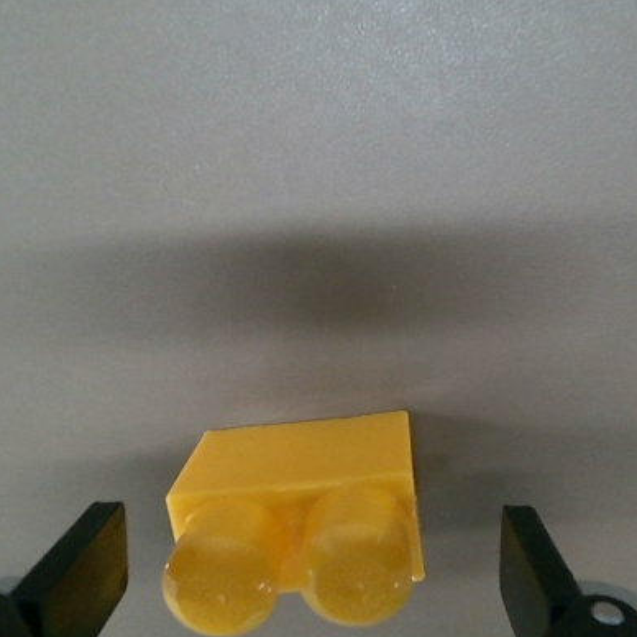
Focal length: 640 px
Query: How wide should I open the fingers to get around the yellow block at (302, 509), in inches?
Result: ~2.2 in
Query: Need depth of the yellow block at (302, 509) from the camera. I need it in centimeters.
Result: ~15.3 cm
